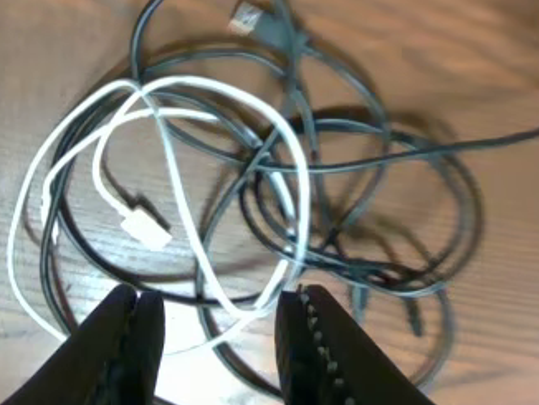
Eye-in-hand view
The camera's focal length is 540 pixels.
Estimate the distance between the camera and the plug @ x=141, y=225. (in meters) -> about 0.297 m
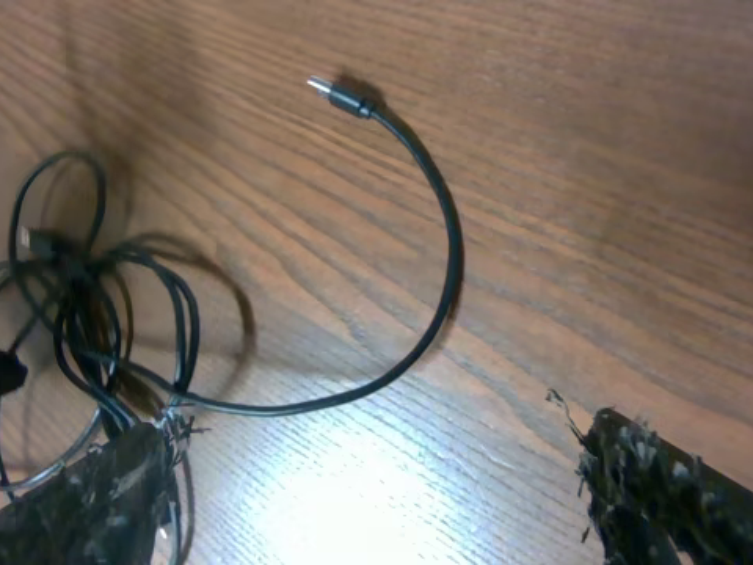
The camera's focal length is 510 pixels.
Estimate the distance between the camera and the small plug @ x=344, y=99. (in meters) -> about 0.256 m
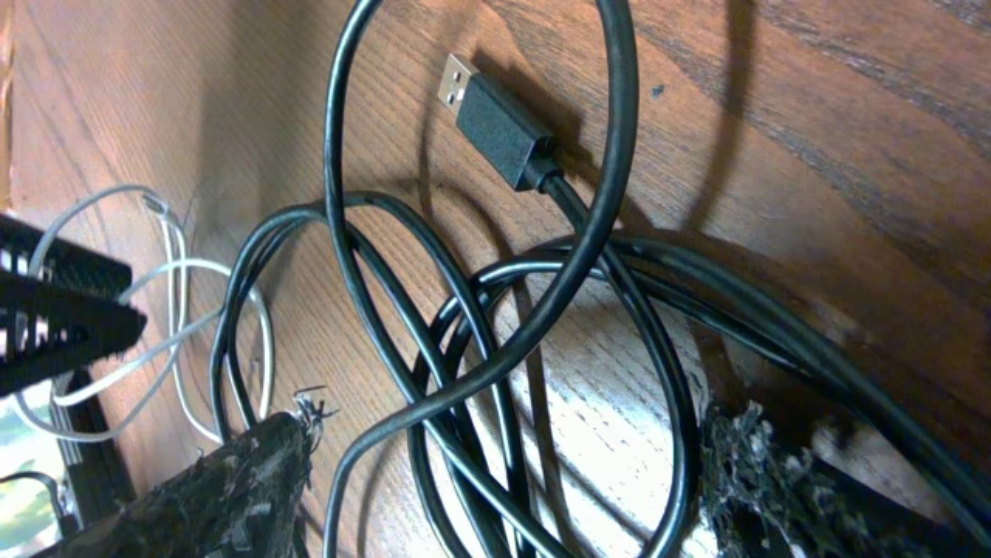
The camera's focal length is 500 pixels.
Estimate the distance between the camera and the plug. (in meters) -> about 0.114 m
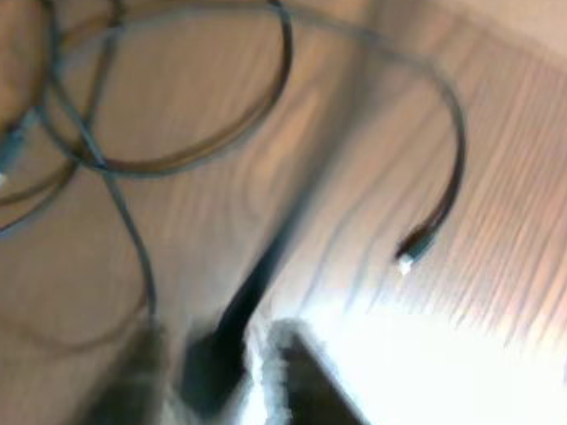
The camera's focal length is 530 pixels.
Estimate the distance between the camera and the small plug @ x=7, y=147. (in meters) -> about 0.339 m
